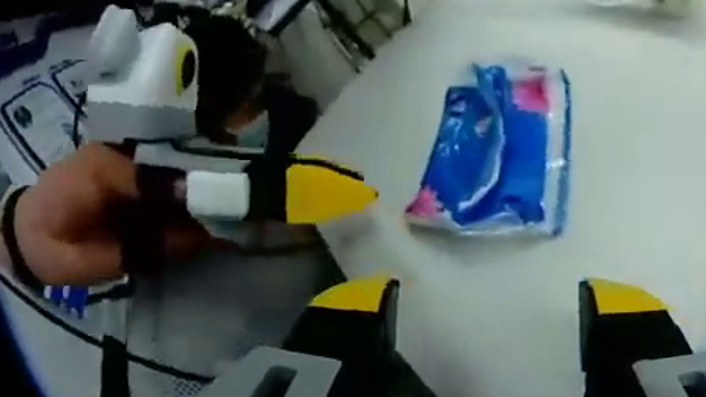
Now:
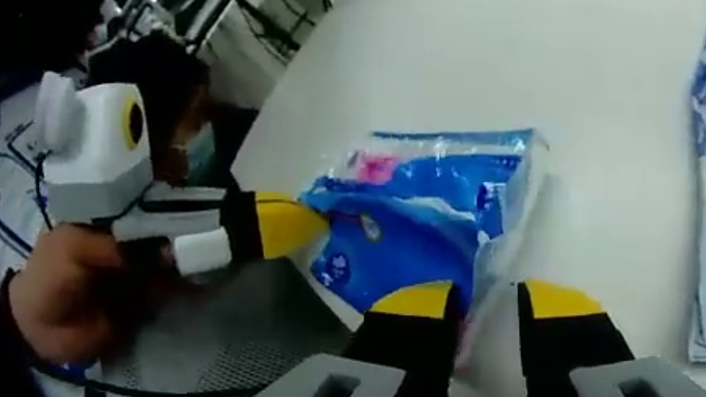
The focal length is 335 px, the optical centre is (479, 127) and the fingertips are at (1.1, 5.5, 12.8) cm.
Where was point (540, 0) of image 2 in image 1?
[622, 66]
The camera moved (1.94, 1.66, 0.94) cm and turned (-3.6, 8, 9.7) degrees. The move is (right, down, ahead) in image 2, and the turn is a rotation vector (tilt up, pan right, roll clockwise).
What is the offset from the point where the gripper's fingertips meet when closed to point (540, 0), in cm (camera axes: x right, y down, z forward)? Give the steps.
Match in image 1: (622, 66)
Lens distortion: small
Without the rotation = (622, 66) rotated by (3.6, -8, -9.7) degrees = (558, 29)
Disparity in y = 29 - 0 = 29 px
Pixels from centre = 29 - 127 = -98 px
Depth = (focal length * move down - pixels from centre * move ahead) / disparity = (335 * 1.66 - (-98) * 0.94) / 29 = (556.1 - (-92.12)) / 29 = 648.22 / 29 = 22.4 cm
Right of the camera: about 4.3 cm
Down from the camera: about -9.0 cm
From the fingertips = (right, down, depth) - fingertips = (4.3, -9.0, 22.4) - (1.1, 5.5, 12.8) = (3.2, -14.5, 9.6) cm
Would the fingertips close on that exact spot? no
